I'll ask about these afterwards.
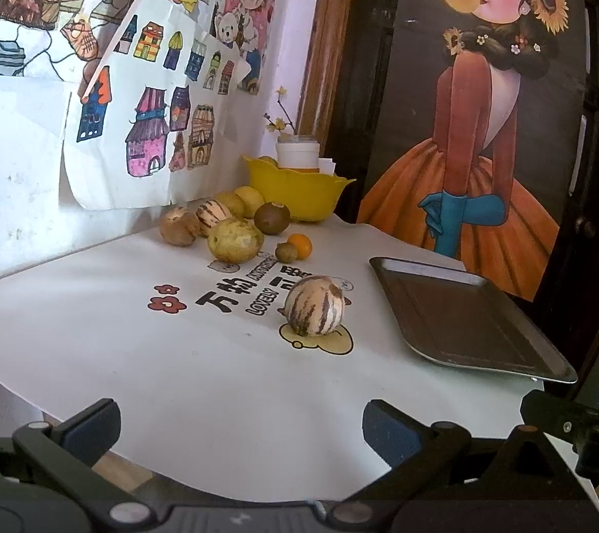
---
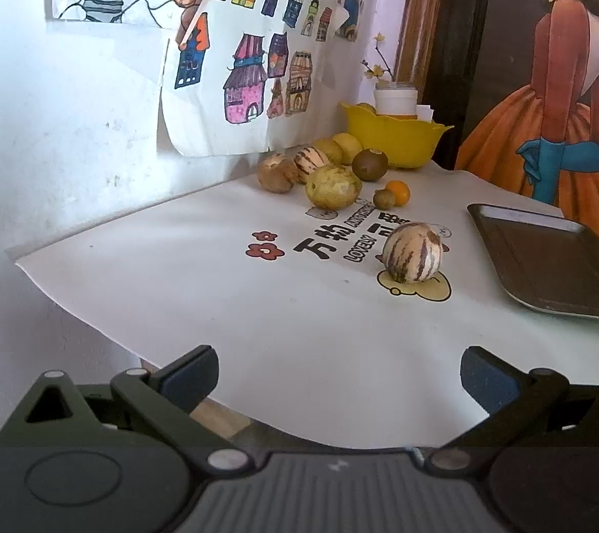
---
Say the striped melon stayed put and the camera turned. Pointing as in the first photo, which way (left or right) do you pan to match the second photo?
left
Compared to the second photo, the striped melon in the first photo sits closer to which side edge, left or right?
left
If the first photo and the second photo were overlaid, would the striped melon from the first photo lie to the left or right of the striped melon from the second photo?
left
